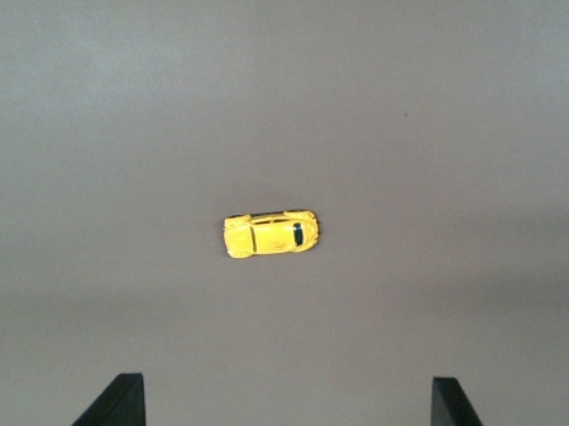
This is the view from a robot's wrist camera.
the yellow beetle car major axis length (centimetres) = 10.5
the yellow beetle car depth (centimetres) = 53.1
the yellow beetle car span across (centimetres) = 4.5
